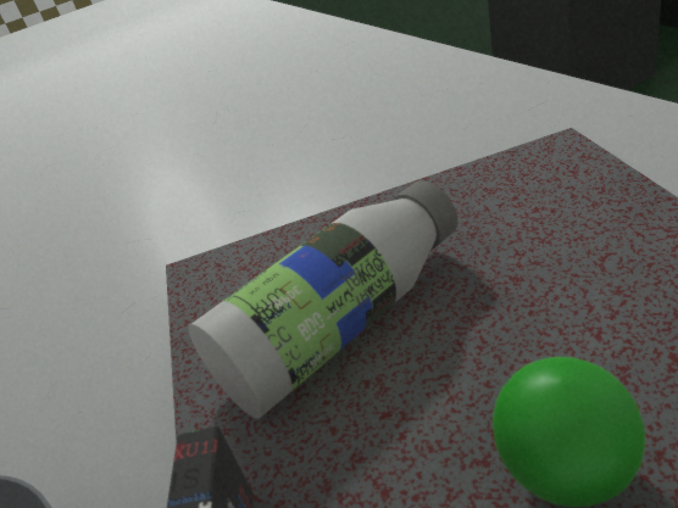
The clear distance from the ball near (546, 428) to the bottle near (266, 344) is 6.7 centimetres.
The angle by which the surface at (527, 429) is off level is 49°.
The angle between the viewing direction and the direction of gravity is 54°.
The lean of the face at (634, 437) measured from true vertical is 24°.
